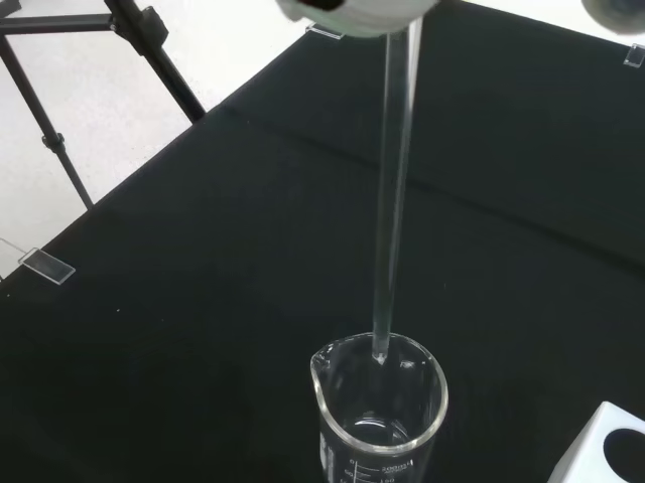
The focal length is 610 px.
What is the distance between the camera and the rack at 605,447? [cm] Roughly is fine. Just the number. 31
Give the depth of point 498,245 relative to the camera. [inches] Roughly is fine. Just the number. 20
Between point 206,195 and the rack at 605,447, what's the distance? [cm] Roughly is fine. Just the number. 37
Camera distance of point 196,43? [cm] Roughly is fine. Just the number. 170
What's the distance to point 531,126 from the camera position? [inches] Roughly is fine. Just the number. 25
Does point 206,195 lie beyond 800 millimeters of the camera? no
